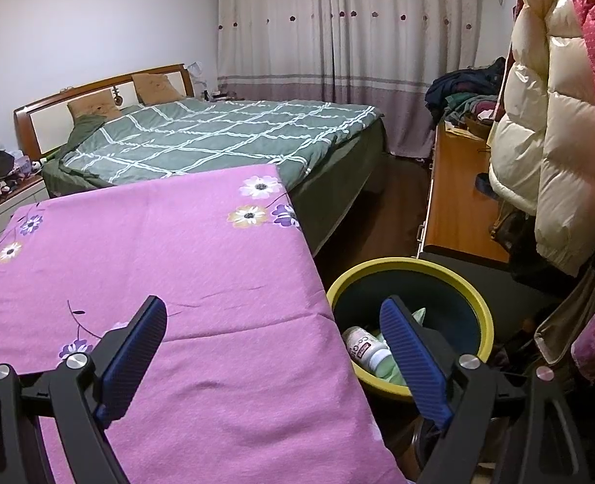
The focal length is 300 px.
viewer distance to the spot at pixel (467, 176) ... 104 centimeters
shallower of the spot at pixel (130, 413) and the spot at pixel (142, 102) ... the spot at pixel (130, 413)
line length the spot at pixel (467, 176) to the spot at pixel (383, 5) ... 228 centimeters
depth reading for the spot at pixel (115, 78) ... 204 centimeters
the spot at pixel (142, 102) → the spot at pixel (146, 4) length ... 113 centimeters
